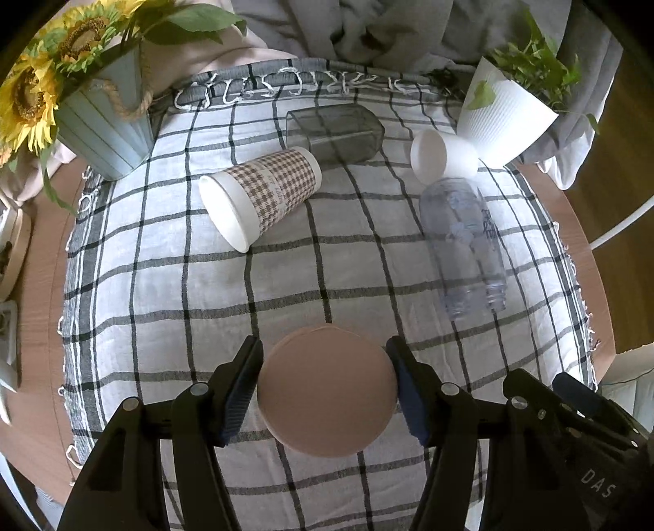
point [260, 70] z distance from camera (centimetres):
27.6
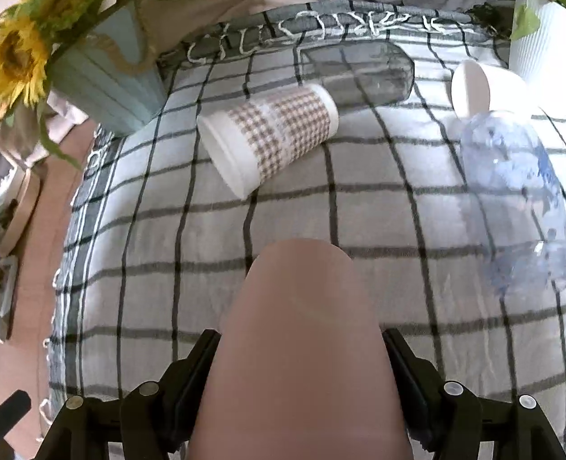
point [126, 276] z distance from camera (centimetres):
21.4
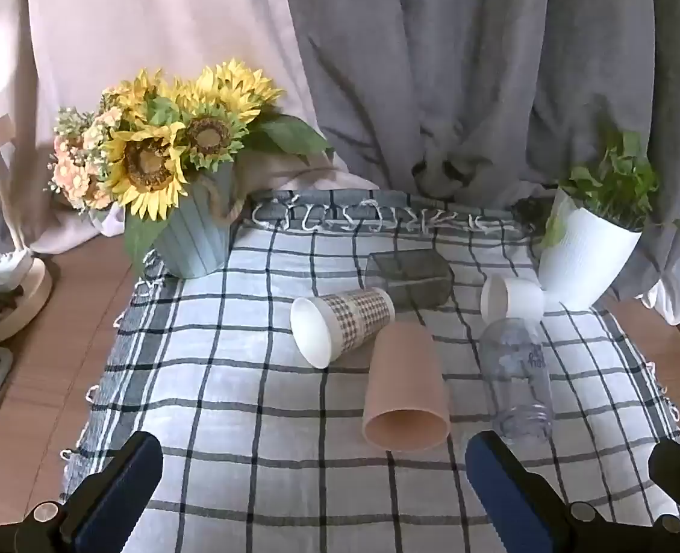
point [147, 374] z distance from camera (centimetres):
34.5
